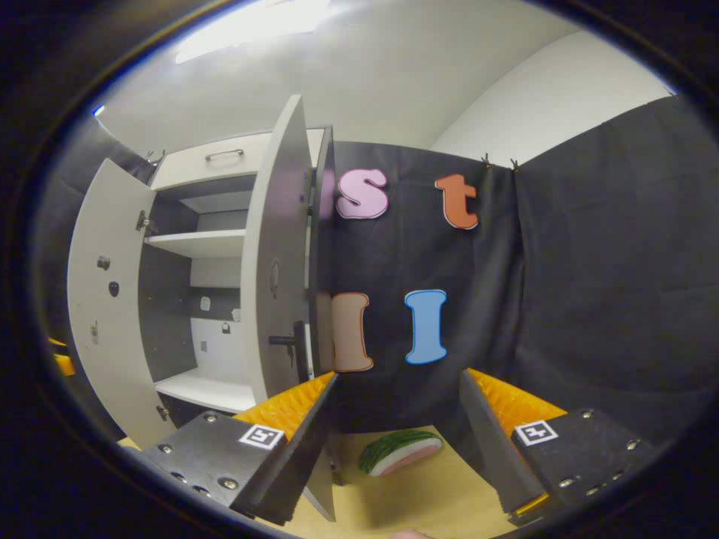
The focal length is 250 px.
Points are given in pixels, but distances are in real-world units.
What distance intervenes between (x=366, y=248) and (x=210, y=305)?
0.616m

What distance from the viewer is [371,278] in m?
0.849

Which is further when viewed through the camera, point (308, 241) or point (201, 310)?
point (201, 310)

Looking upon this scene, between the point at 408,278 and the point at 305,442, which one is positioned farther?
the point at 408,278

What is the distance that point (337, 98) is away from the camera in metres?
1.613

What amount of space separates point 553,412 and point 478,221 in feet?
3.325

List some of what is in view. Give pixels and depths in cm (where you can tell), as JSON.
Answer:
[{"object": "table", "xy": [434, 494]}, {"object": "toy watermelon slice", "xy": [400, 451], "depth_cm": 53.9}, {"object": "black cloth wall", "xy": [592, 299], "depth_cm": 54.6}]

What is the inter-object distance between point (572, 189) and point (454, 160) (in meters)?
0.569

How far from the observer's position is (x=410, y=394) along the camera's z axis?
0.820m

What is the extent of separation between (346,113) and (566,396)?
9.017 feet

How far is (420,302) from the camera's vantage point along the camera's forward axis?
2.816ft

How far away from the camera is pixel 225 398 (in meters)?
0.513

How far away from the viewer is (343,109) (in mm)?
1769

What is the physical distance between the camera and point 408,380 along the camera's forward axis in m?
0.825

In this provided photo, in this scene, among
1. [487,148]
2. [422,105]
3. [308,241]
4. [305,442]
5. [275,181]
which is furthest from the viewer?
[422,105]

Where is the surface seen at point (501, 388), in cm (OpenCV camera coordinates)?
(7.6, 7.5, 10.1)

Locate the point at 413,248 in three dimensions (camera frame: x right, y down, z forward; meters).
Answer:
(0.202, -0.092, 0.880)

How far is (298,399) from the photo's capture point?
0.364 ft
